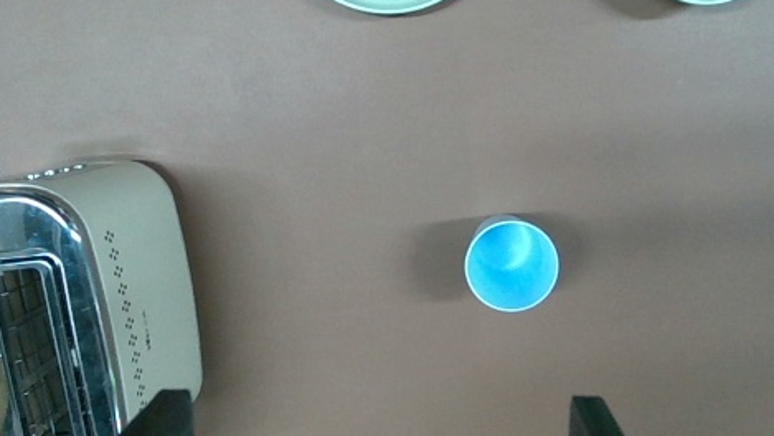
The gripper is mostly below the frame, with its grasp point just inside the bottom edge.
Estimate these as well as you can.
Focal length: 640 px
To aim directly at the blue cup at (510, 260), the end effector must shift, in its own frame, down.
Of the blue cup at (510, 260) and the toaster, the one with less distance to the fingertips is the toaster.
